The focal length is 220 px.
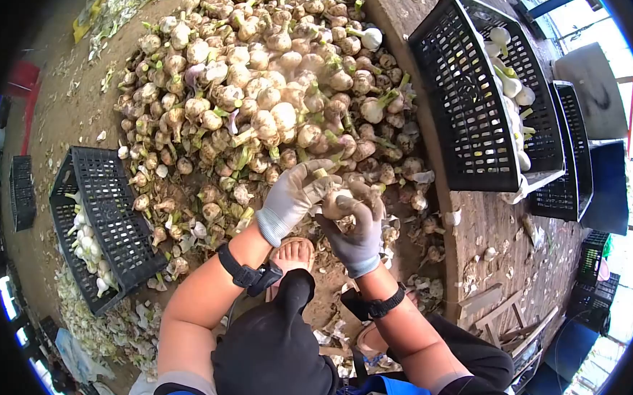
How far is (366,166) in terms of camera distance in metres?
0.531

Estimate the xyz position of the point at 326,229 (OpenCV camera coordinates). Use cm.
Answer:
(1.5, 5.1, 34.3)

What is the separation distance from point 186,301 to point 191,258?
358 mm

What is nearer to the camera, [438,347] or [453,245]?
[438,347]

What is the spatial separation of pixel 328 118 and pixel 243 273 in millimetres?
375

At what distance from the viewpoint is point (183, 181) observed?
1.777ft

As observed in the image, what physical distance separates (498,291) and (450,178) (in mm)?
459

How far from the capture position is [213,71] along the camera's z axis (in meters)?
0.358

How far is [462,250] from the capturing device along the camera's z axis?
503 mm

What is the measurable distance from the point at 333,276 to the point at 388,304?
280mm

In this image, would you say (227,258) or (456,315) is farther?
(456,315)

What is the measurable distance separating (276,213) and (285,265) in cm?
26.9

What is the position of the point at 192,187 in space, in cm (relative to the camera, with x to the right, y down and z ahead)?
(-34.8, -2.8, 55.4)

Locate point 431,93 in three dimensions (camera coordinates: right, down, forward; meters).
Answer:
(0.283, -0.259, 0.452)

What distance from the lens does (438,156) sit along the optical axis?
0.488m

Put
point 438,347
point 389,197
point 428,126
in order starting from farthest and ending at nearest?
1. point 389,197
2. point 428,126
3. point 438,347

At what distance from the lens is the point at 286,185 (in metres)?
0.320

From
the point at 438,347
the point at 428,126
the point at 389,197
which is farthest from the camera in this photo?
the point at 389,197

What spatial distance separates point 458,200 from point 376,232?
12.74 inches

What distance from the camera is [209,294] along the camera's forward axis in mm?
278

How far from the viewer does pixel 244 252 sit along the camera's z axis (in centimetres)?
29.9

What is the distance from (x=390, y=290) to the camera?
1.077 ft

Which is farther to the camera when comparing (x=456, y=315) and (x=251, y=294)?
(x=456, y=315)
